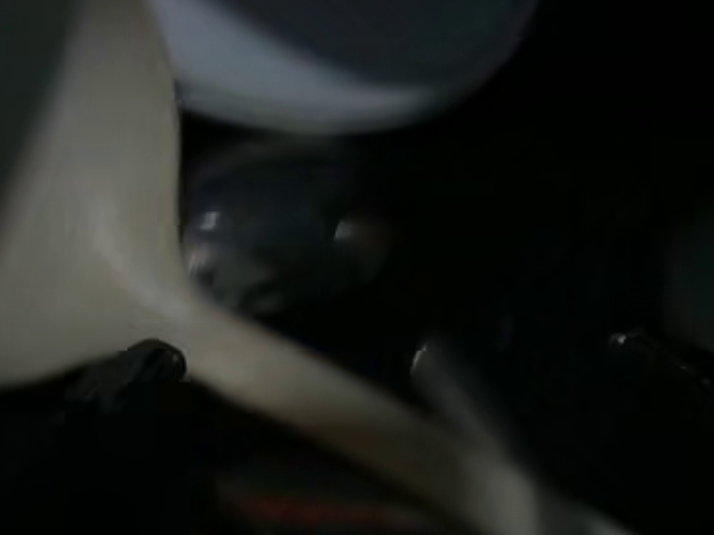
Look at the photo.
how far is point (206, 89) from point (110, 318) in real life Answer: roughly 6.3 cm
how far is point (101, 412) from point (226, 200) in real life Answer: roughly 10.1 cm
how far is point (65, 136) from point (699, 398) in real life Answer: roughly 10.2 cm
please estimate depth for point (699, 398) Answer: roughly 9.4 cm
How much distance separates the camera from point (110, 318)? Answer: roughly 13.2 cm
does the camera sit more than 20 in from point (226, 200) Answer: no
